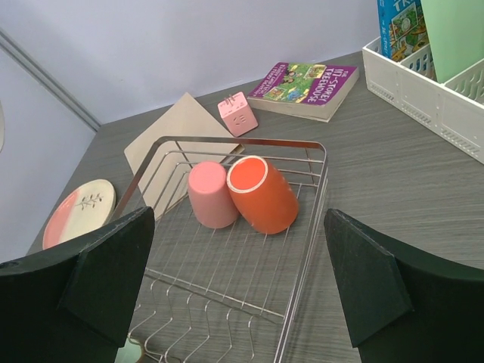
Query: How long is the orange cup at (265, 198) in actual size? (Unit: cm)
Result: 12.1 centimeters
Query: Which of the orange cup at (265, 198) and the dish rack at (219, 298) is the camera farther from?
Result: The dish rack
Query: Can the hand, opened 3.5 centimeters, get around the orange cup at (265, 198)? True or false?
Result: False
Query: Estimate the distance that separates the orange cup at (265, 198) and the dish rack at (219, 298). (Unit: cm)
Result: 17.5 centimeters
